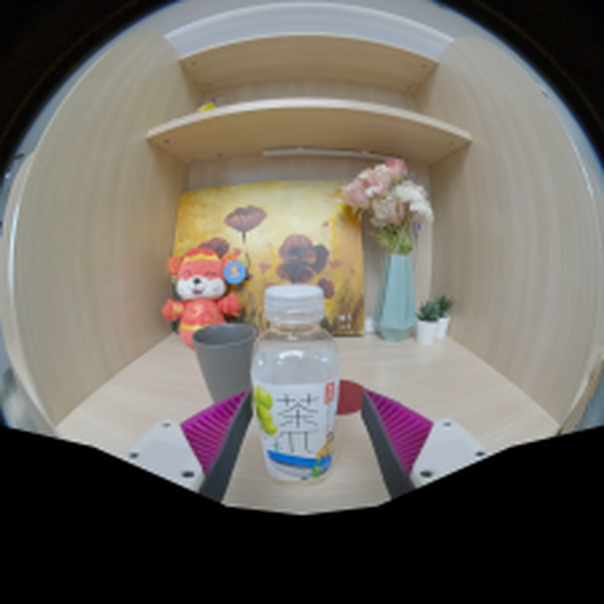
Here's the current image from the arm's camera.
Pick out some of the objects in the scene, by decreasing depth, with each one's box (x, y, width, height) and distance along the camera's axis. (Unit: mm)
1. yellow floral painting: [173, 181, 191, 153]; 558 mm
2. small potted plant: [437, 297, 16, 43]; 517 mm
3. small potted plant: [415, 302, 25, 43]; 507 mm
4. teal vase: [375, 253, 43, 89]; 502 mm
5. pink artificial flower: [372, 197, 35, 30]; 467 mm
6. pink artificial flower: [342, 178, 27, 30]; 457 mm
7. red plush toy: [162, 248, 78, 100]; 453 mm
8. pink artificial flower: [359, 164, 35, 36]; 421 mm
9. pink artificial flower: [386, 159, 21, 22]; 414 mm
10. red round coaster: [337, 380, 24, 35]; 309 mm
11. gray cup: [191, 324, 65, 78]; 253 mm
12. clear plastic bottle: [251, 286, 89, 197]; 141 mm

